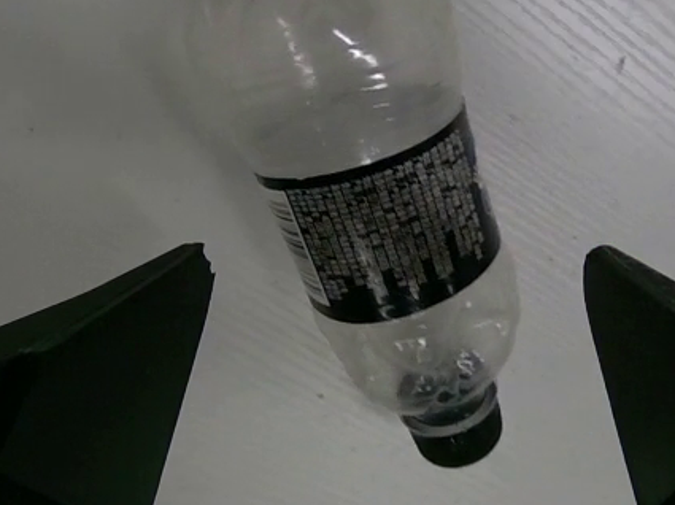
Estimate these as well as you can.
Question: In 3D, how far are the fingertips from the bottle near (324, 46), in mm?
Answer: 51 millimeters.

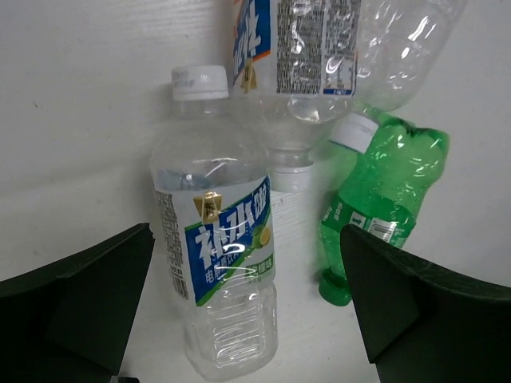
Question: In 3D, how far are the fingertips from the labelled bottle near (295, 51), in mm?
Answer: 91 millimeters.

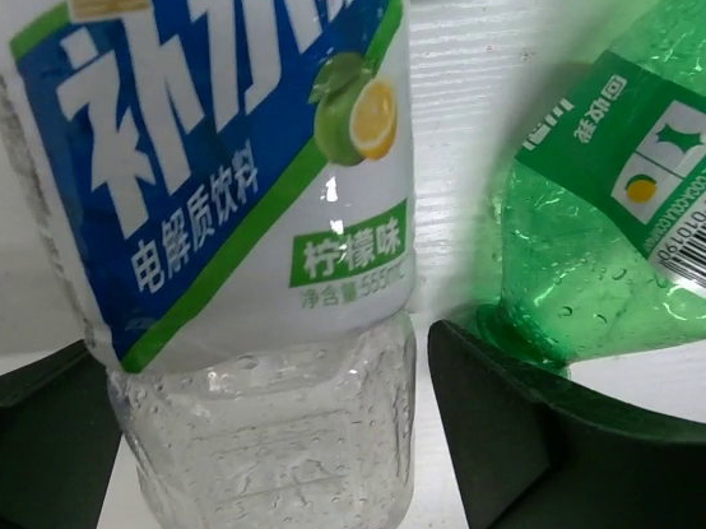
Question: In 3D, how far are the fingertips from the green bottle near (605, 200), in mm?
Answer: 89 millimeters.

